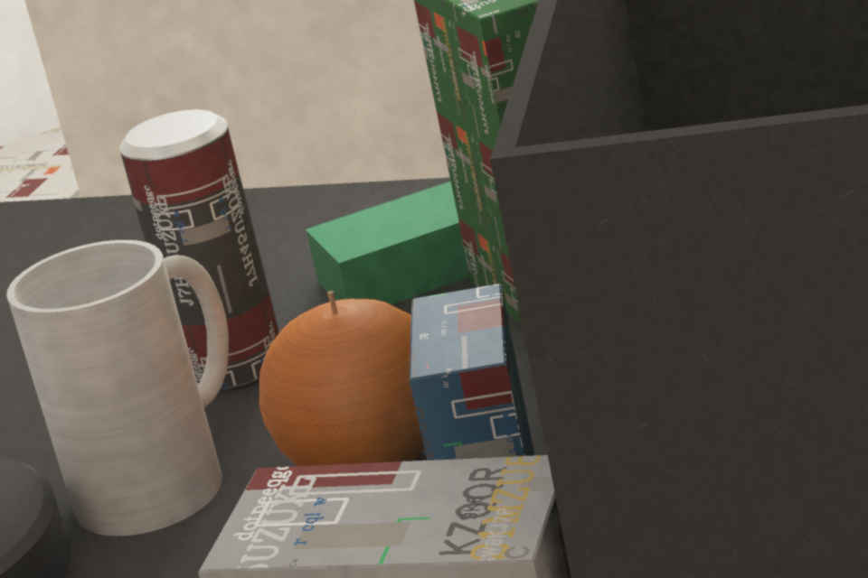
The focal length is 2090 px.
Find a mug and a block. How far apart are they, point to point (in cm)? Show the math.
Mug: at (123, 381), depth ~ 90.2 cm
Block: at (391, 248), depth ~ 108.6 cm
Offset across the image ~ 12.8 cm
Depth offset = 108.6 - 90.2 = 18.4 cm
Straight-line distance = sqrt(offset across the image**2 + depth offset**2) = sqrt(12.8**2 + 18.4**2) = 22.4 cm
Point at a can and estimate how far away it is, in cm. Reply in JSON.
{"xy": [204, 230], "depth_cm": 100.0}
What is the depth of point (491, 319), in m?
0.85
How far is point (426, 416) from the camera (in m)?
0.82
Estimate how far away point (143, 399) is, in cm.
90.8
